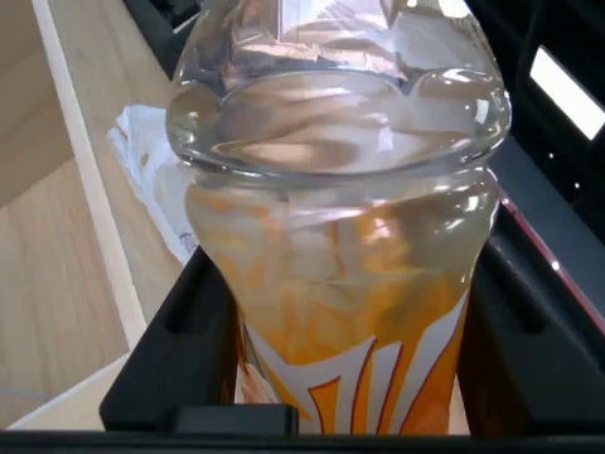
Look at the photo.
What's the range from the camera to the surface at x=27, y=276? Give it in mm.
About 1000 millimeters from the camera.

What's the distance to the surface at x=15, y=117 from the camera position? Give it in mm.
The surface at x=15, y=117 sits about 929 millimeters away.

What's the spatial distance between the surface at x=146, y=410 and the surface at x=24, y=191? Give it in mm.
Approximately 1256 millimeters.

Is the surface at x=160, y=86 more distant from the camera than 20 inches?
Yes.

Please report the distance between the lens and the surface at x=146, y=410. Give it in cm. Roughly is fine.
Maybe 7 centimeters.

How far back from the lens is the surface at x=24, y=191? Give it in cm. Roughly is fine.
110 centimeters, roughly.

